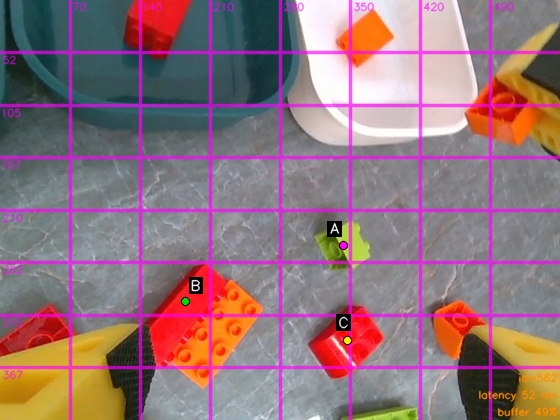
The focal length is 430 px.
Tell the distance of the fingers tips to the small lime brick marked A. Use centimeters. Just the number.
21.9

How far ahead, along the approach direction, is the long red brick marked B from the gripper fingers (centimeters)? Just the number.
13.0

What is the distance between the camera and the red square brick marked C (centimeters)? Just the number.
30.8

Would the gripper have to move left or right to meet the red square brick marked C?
right

